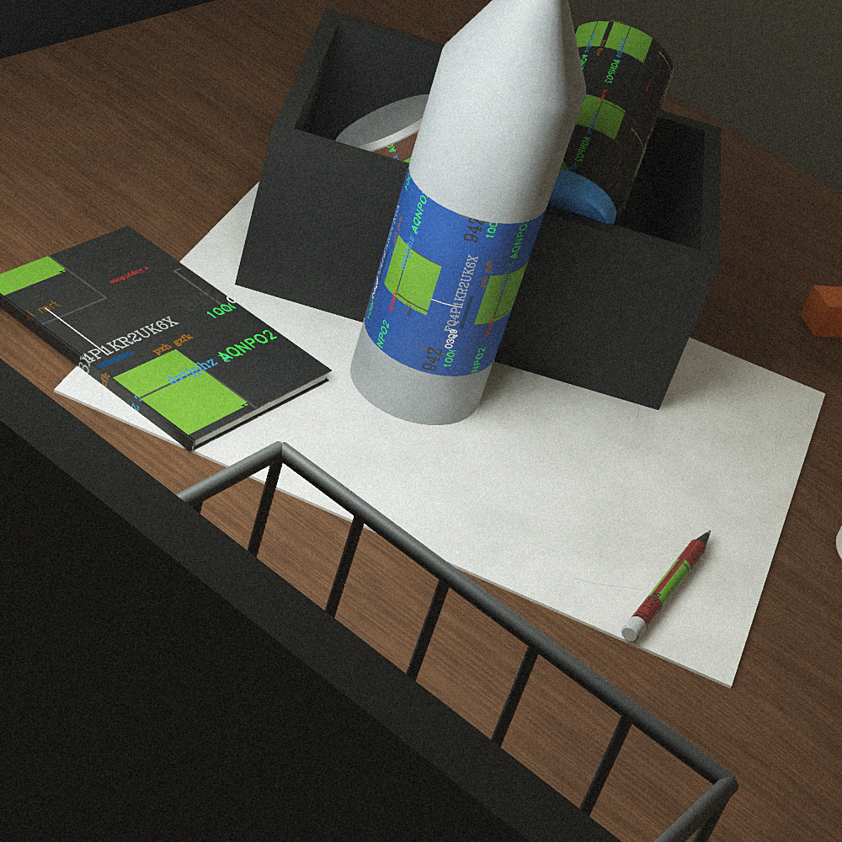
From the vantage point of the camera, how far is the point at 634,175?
1265 millimetres

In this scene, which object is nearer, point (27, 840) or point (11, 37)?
point (27, 840)

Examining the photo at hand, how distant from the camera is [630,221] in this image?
4.727 feet

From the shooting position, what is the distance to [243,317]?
1253mm

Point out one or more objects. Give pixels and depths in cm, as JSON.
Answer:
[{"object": "pen", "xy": [664, 588], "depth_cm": 114.0}]

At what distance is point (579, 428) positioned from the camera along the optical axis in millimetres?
1267

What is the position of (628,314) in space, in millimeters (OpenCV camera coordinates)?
(137, -70, 1268)

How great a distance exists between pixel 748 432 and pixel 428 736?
84.0 cm

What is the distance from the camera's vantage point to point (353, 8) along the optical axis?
168.7 cm

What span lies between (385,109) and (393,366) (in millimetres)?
224

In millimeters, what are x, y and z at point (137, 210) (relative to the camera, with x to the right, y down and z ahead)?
(-198, -147, 1342)

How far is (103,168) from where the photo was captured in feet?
4.507

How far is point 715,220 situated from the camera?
128.6 centimetres

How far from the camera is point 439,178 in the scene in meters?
1.131

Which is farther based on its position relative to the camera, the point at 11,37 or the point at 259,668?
the point at 11,37

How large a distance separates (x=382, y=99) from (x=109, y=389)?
14.22 inches

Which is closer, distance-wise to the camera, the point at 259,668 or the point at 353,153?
the point at 259,668

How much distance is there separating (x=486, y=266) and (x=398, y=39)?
29.5cm
